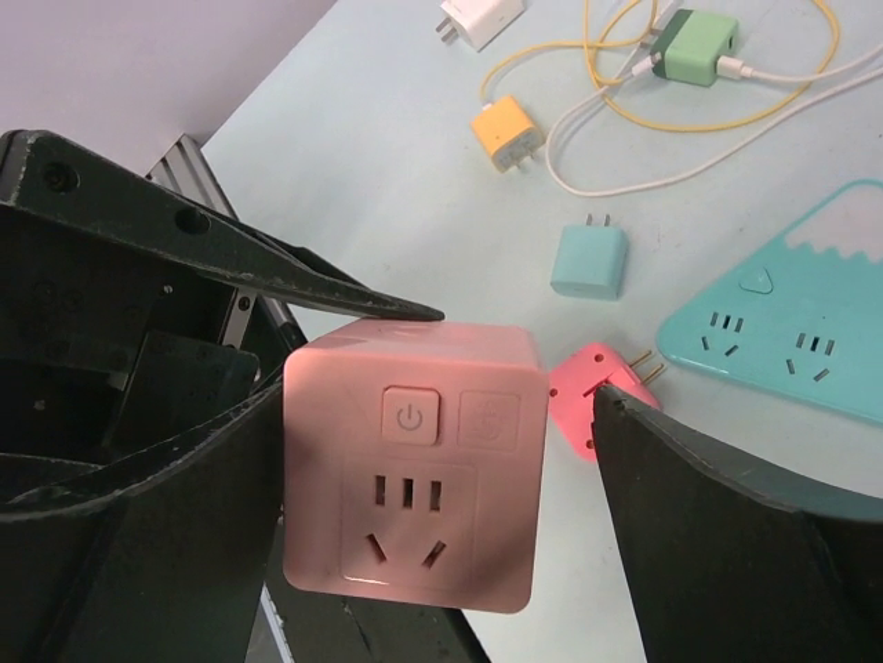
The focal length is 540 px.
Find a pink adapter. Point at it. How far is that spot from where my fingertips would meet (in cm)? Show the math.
Where the fingertips would meet: pixel (443, 396), depth: about 14.9 cm
Pink adapter: pixel (415, 420), depth: about 11.6 cm
Ahead = object depth - fingertip depth = 11.6 - 14.9 = -3.3 cm
Right of the fingertips: about -0.6 cm
Down from the fingertips: about 0.2 cm
Distance = sqrt(ahead^2 + right^2 + down^2) = sqrt((-3.3)^2 + (-0.6)^2 + 0.2^2) = 3.4 cm
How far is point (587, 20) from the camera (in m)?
0.45
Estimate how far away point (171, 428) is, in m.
0.19
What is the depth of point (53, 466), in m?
0.14
